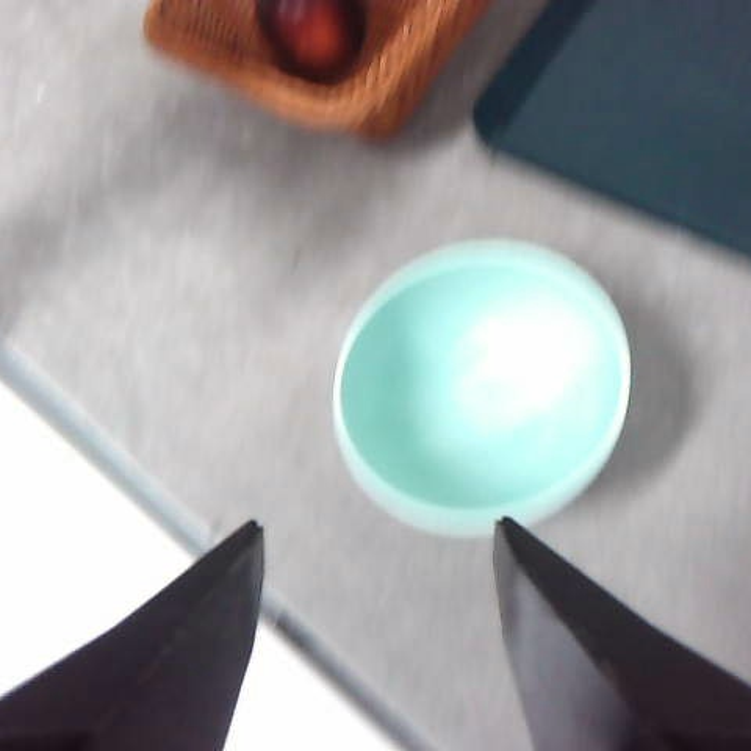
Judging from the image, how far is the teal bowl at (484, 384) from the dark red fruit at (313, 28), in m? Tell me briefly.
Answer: I get 0.220m.
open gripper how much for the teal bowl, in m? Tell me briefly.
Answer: Somewhere near 0.117m.
